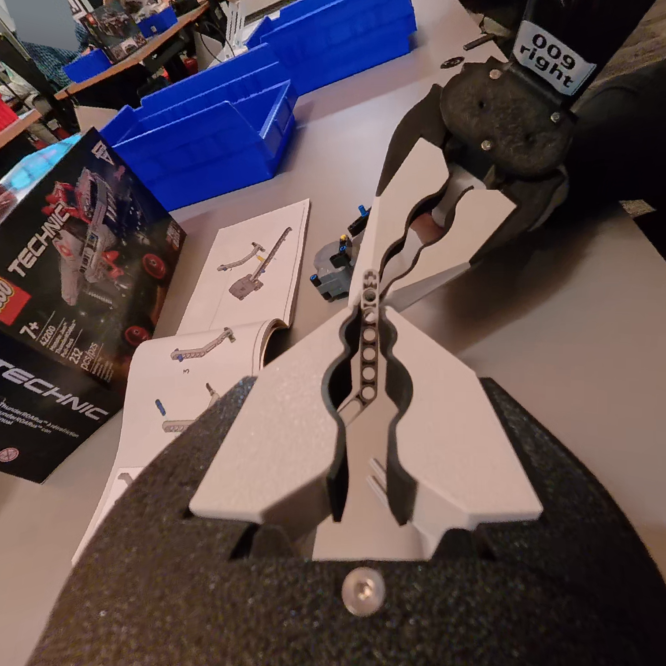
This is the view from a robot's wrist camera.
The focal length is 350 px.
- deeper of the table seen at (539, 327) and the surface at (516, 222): The table seen at (539, 327).
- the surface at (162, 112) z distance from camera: 65 centimetres.
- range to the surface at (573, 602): 4 centimetres.
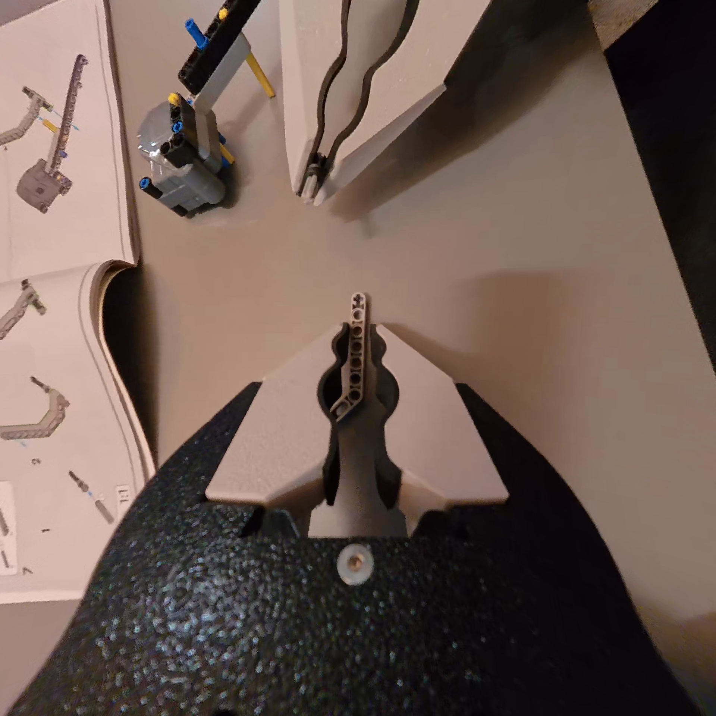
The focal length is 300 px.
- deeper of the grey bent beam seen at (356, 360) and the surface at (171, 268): The surface at (171, 268).
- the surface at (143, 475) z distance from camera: 16 centimetres.
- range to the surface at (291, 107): 11 centimetres.
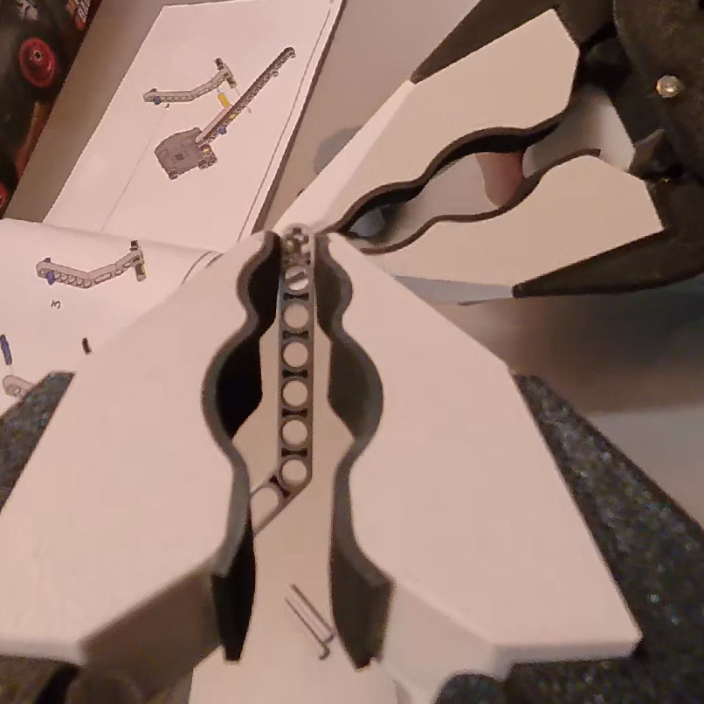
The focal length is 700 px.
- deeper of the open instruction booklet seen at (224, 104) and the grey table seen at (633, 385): The open instruction booklet.
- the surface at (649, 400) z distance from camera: 26 centimetres.
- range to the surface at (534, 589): 7 centimetres.
